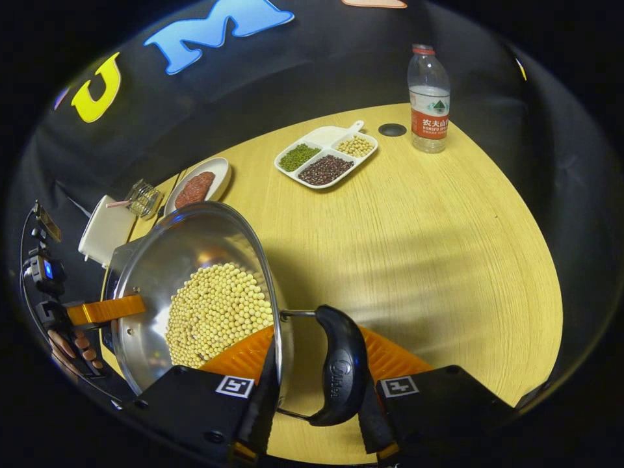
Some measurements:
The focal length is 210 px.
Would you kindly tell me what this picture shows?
It shows a gripper and a metal pot of pale yellow beans, with a divided dish of beans, a plate and a plastic bottle nearby.
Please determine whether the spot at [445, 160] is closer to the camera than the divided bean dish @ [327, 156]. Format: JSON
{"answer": true}
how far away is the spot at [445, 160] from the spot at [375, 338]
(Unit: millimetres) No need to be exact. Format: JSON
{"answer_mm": 314}
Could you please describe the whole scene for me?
A gripper with orange fingers is at a black-handled metal pot that holds many pale yellow beans, above a light wood-look table. Further back are a white divided dish with green, dark and pale beans, a plate of something reddish-brown, and a clear bottle with a red and white label. The surroundings are dark, with colourful letters near the top.
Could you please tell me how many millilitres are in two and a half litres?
There are 2,500 millilitres in two and a half litres.
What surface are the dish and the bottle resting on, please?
They are resting on a light wood-look table.
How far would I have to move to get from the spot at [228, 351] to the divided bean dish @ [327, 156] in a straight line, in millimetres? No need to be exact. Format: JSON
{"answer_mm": 351}
